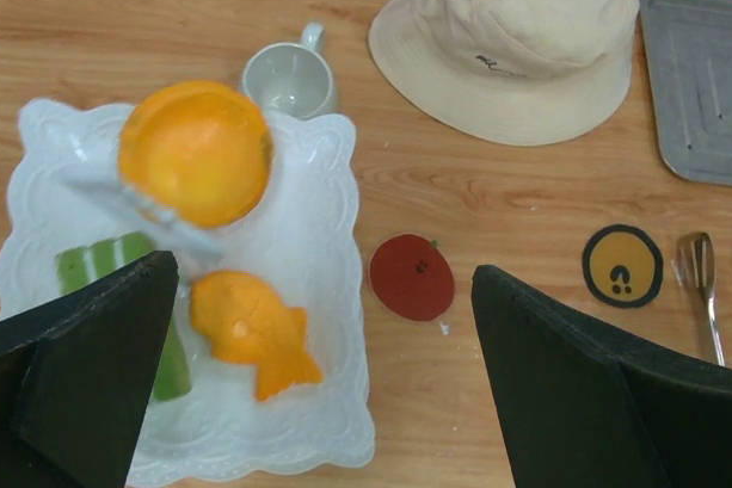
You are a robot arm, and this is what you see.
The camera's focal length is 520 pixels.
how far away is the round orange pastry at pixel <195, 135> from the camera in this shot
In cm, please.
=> 20.8 cm
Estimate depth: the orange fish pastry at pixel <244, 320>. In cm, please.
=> 20.1 cm
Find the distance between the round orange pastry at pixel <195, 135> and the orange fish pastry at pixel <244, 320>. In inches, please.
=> 3.0 in
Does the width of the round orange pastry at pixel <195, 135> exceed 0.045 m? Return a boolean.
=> True
